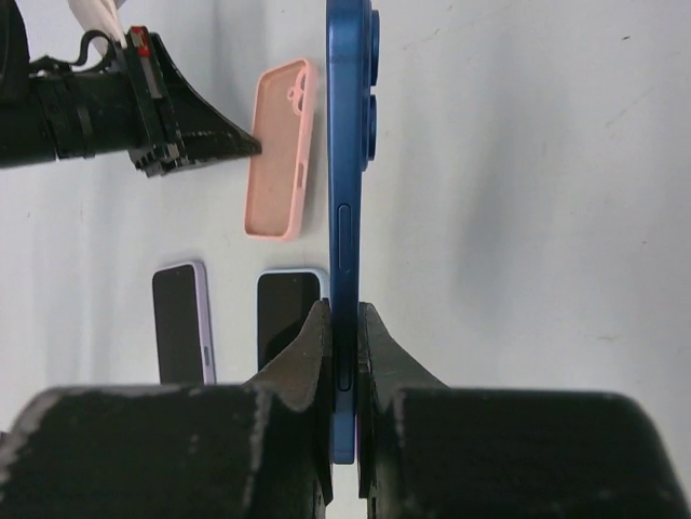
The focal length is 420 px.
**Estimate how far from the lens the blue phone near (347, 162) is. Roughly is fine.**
About 9 cm

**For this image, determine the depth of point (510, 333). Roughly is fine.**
About 29 cm

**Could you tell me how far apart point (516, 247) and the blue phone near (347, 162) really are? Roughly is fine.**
About 23 cm

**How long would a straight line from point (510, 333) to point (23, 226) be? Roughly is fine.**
About 70 cm

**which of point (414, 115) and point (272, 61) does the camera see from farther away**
Point (272, 61)

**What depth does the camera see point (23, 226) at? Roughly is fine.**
About 63 cm

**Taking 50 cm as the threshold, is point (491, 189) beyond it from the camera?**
Nope

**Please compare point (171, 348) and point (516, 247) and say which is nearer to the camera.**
Point (516, 247)

